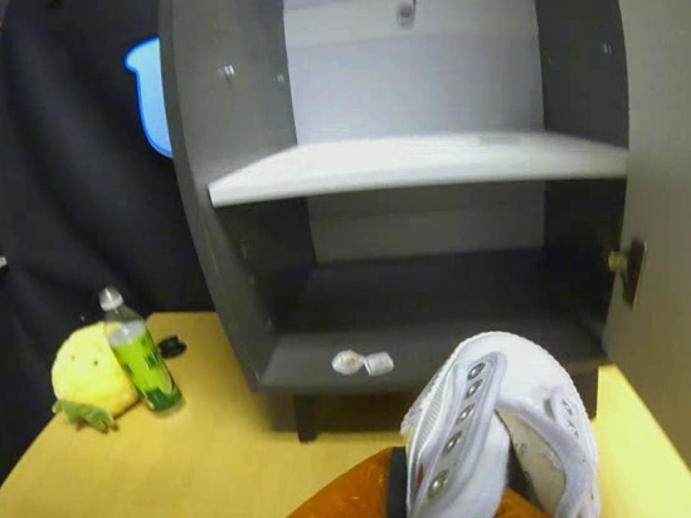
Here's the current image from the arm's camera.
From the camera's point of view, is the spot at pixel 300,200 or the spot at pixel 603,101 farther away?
I think the spot at pixel 300,200.
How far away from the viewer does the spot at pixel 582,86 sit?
That's 34.7 centimeters.
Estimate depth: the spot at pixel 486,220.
54.4 centimeters from the camera.
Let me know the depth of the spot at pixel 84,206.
I'd say 65.5 centimeters.
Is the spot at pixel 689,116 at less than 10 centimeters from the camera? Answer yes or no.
No
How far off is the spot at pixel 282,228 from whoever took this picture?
The spot at pixel 282,228 sits about 46.1 centimeters away.
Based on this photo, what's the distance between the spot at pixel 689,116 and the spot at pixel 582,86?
roughly 21.4 centimeters
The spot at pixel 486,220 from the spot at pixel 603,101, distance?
~26.7 centimeters
